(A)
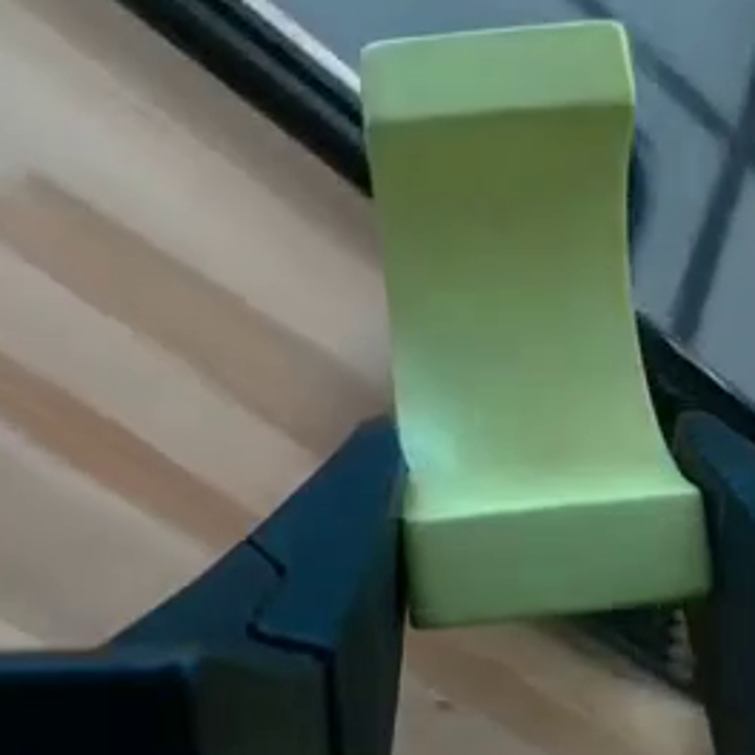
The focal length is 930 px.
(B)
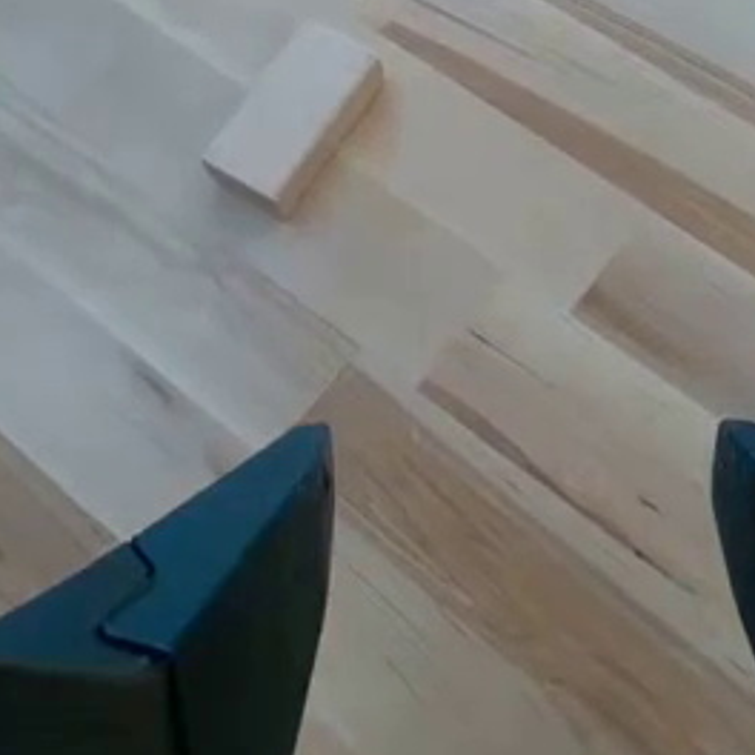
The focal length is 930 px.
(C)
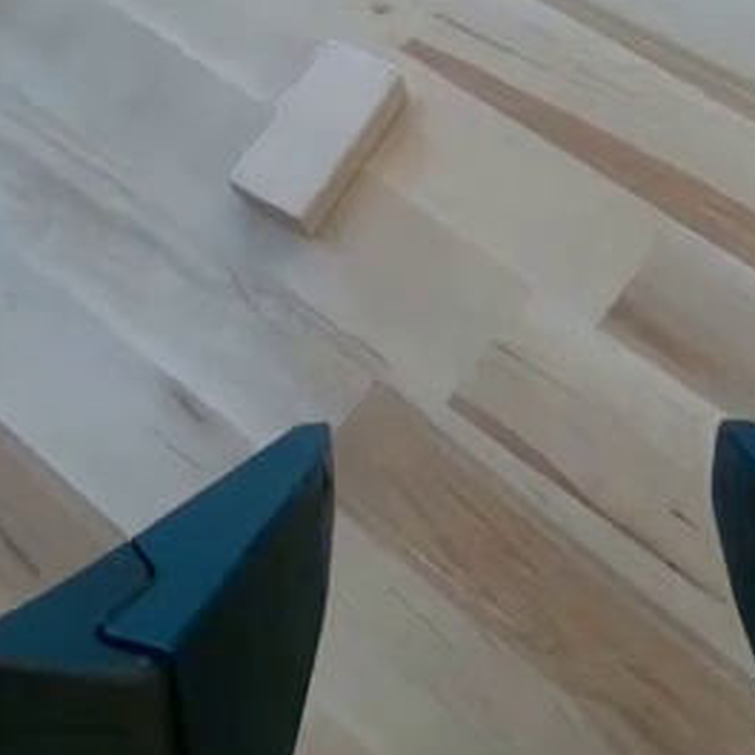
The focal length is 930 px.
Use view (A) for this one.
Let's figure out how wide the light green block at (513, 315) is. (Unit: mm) 28 millimetres
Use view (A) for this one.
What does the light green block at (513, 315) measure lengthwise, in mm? 62 millimetres
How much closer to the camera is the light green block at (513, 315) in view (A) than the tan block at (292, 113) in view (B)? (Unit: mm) 190 millimetres
